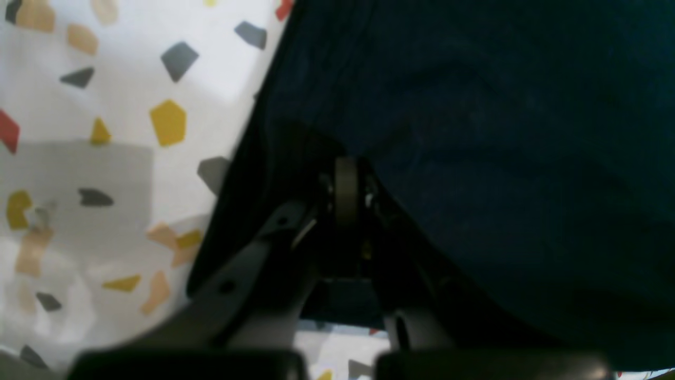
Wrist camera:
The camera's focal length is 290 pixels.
Query: Determine whether the spot at 336,208 is positioned at a distance of less than 20cm from the camera.
Result: Yes.
Query: distance camera the spot at 66,25
Use cm. Round it. Number only.
Result: 8
Query: need distance the spot at 175,276 to the spot at 141,59
Use cm. Round it. Number only.
Result: 7
Query: Let me know the depth of the spot at 379,214. Use cm. Round it. Number only.
Result: 9
